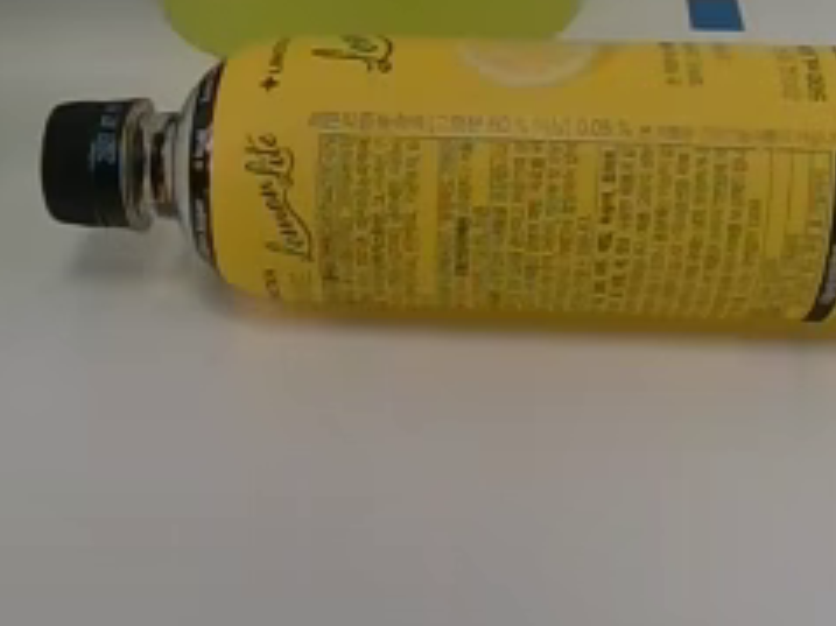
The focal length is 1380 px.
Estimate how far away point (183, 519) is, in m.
0.274
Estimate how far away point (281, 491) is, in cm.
28.1
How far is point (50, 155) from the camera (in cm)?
32.5
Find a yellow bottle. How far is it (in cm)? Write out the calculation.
Location: (736, 190)
Edges: (498, 316), (504, 44)
Span in the image = √((504 - 498)² + (316 - 44)²) = 272 px
True span ≈ 6.2 cm
Depth = focal length × true span / span in the image = 1380 × 6.2 / 272 = 31.5 cm
